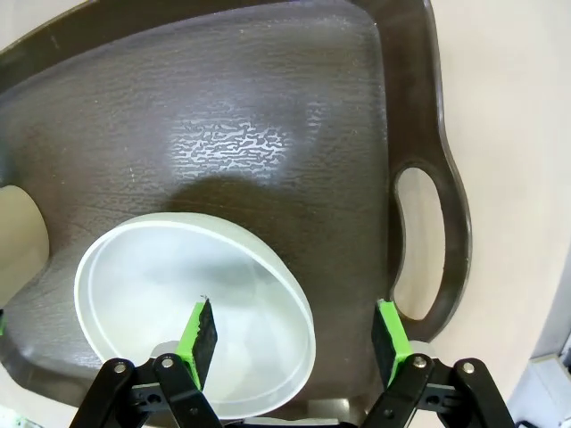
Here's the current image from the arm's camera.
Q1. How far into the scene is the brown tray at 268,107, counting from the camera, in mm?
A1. around 145 mm

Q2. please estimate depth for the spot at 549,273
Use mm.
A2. around 172 mm

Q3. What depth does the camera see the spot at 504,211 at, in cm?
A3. around 16.0 cm

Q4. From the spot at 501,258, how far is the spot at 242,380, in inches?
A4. around 6.7 in

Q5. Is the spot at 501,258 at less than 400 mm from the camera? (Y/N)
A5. Y

